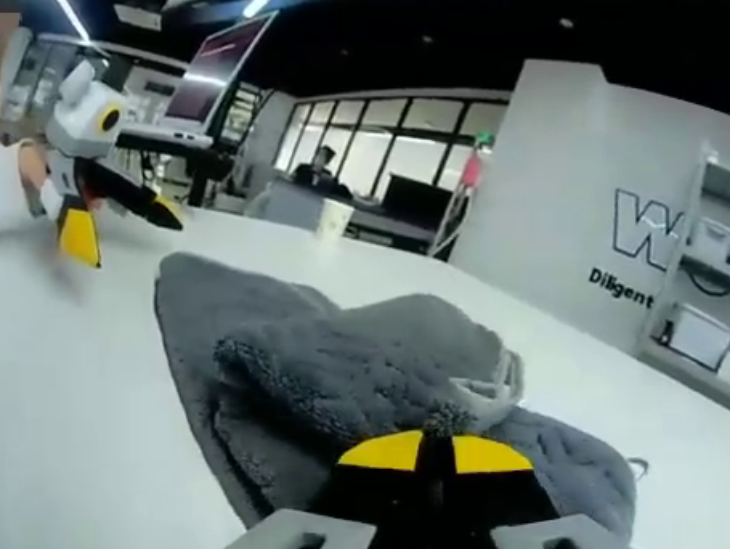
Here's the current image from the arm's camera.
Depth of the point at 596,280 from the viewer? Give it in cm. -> 203.3 cm.
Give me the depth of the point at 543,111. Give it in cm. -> 229.5 cm.
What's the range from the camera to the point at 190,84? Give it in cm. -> 58.0 cm.
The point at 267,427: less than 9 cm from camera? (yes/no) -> No.
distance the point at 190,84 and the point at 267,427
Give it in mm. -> 735 mm.
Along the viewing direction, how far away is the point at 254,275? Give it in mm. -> 343 mm.
